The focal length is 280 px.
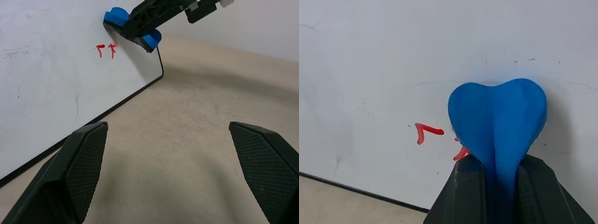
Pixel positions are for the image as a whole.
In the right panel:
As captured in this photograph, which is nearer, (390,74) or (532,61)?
(532,61)

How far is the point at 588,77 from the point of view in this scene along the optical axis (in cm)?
9.5

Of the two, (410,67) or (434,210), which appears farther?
(410,67)

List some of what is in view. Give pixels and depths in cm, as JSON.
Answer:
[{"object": "blue eraser", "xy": [498, 122], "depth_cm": 9.0}, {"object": "red strokes", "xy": [423, 127], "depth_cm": 13.5}]

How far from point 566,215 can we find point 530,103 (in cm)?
3.7

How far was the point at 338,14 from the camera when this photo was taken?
112mm

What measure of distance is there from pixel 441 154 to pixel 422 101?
0.03 m

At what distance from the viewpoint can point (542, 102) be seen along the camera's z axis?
0.288 ft

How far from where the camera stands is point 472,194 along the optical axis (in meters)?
0.07

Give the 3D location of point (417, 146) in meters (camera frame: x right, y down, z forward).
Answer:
(-0.016, 0.018, 0.146)

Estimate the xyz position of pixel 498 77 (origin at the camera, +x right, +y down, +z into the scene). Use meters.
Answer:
(0.020, -0.013, 0.108)

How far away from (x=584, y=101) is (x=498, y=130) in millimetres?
38

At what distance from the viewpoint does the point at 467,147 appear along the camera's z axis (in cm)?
8.7

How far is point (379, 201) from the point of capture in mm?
183

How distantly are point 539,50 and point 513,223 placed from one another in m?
0.06

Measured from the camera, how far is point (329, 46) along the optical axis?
123 mm

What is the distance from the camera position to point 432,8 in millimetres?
99

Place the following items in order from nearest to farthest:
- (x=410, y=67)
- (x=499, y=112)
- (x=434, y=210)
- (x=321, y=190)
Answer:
(x=434, y=210) < (x=499, y=112) < (x=410, y=67) < (x=321, y=190)
